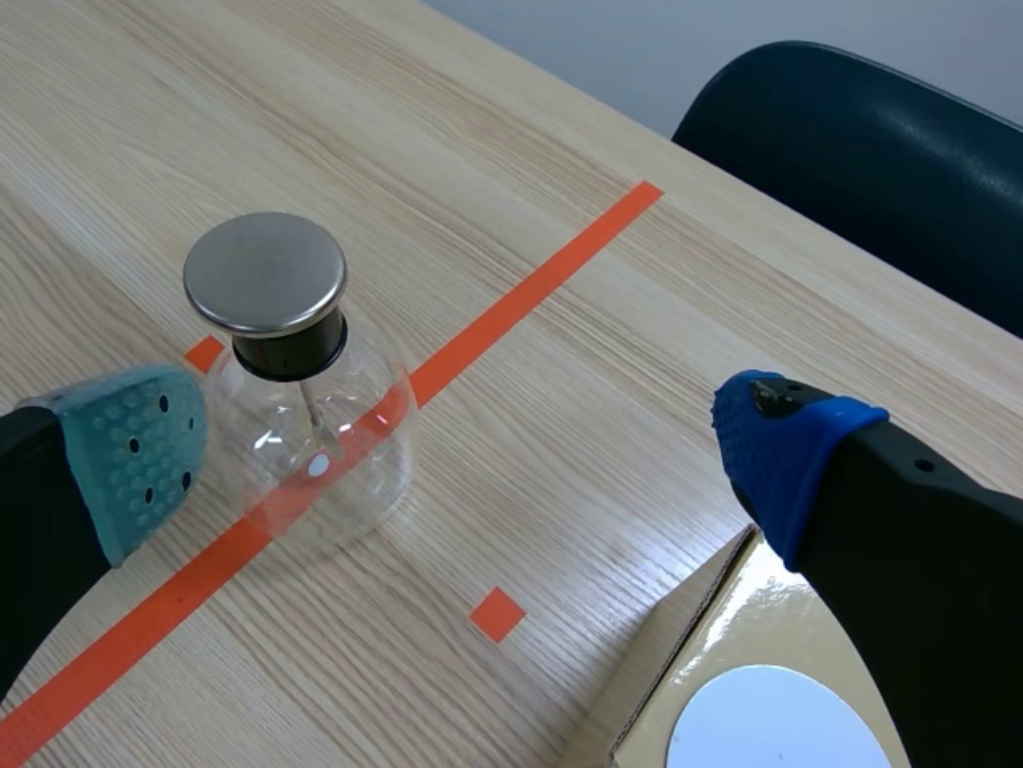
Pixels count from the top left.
Jaw opening for the metal cap at (264, 276)?

The real width of the metal cap at (264, 276) is roughly 0.049 metres.

How far away from the viewer does the metal cap at (264, 276) sit?

The z-distance from the camera to the metal cap at (264, 276) is 0.195 metres.

Can you tell how far the box at (744, 612) is from the camera?

The box at (744, 612) has a depth from the camera of 0.206 metres.

Tell me the distance between the box at (744, 612) and the metal cap at (264, 276).

The vector from the box at (744, 612) to the metal cap at (264, 276) has a length of 0.189 metres.

